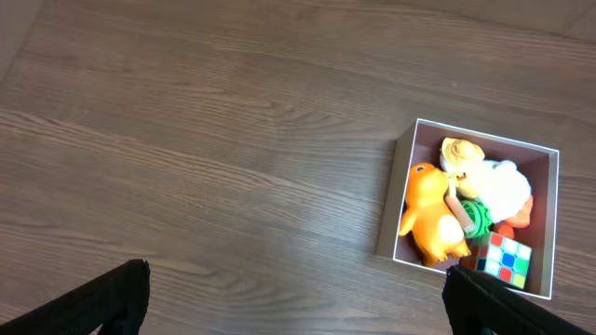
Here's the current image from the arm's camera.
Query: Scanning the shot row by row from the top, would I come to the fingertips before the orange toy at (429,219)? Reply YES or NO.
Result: NO.
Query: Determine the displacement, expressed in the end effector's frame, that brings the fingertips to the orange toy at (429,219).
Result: It's 176mm to the right, 168mm down and 264mm forward in the gripper's frame.
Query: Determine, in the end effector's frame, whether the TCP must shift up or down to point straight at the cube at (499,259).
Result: To aim directly at the cube at (499,259), the end effector must shift, in its own frame, down.
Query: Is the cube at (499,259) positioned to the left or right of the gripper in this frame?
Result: Confirmed: right.
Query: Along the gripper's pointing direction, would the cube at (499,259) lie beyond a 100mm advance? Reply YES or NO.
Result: YES
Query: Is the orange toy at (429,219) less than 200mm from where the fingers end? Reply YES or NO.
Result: NO
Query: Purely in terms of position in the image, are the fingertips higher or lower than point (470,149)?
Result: In the image, the fingertips appear lower than point (470,149).
